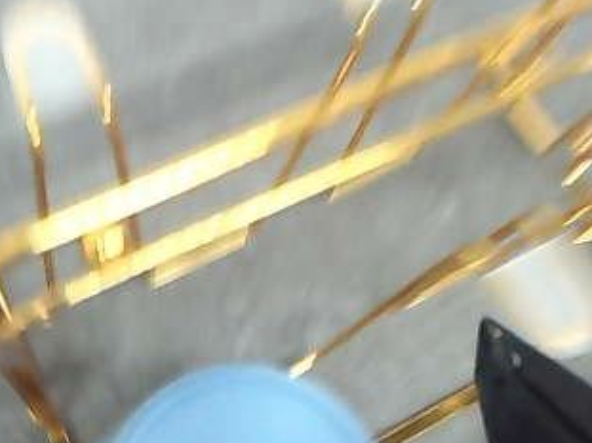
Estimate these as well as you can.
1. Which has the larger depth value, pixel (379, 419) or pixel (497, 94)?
Pixel (497, 94)
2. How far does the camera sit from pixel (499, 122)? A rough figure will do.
38 cm
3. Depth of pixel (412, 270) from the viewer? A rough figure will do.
35 cm
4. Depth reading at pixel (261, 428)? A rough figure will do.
17 cm
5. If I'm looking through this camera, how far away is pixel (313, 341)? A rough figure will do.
34 cm
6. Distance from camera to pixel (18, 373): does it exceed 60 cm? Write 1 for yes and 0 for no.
0
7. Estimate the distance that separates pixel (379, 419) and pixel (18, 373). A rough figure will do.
13 cm
